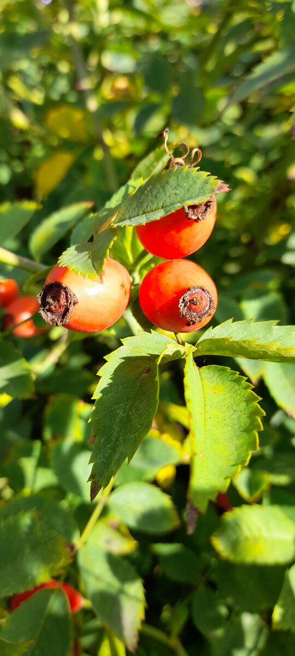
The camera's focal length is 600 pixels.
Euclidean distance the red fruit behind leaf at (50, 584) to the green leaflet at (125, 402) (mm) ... 77
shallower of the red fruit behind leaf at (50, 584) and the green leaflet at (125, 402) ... green leaflet
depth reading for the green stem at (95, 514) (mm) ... 161
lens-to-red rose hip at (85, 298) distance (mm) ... 107
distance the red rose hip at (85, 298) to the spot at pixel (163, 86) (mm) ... 137
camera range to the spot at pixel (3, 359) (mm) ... 155
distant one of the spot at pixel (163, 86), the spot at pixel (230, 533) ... spot at pixel (163, 86)
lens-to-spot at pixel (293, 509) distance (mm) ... 163
